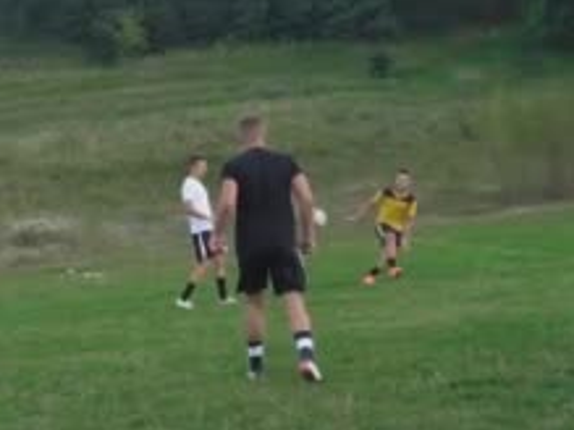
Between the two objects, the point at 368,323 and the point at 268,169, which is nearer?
the point at 268,169

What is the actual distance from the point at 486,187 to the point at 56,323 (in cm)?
2966

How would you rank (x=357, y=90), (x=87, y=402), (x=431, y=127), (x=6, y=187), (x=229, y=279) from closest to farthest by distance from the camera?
(x=87, y=402)
(x=229, y=279)
(x=6, y=187)
(x=431, y=127)
(x=357, y=90)

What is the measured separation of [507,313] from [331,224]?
23.7 metres

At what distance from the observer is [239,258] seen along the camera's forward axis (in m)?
12.4

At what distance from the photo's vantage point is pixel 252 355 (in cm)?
1219

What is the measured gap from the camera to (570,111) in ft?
151

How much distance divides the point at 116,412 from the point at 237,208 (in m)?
2.45

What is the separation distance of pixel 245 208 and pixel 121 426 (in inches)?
113

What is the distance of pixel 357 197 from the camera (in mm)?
45859

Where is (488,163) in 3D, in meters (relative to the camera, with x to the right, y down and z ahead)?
(6.56, -1.66, 49.53)

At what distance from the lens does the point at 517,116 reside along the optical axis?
4570 centimetres

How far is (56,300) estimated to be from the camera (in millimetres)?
23412

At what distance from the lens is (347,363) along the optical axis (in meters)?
12.8

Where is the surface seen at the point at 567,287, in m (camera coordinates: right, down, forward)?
(3.56, 0.93, 19.42)

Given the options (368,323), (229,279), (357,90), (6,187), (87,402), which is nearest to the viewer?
(87,402)

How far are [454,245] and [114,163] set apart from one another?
22363 mm

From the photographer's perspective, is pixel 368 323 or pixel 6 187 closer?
pixel 368 323

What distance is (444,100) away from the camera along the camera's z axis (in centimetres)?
6536

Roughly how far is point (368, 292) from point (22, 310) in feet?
16.9

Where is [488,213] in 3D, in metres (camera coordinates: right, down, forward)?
(5.56, -0.03, 41.98)

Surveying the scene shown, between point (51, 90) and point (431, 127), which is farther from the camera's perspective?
point (51, 90)

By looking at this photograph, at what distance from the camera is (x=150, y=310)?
20404 millimetres
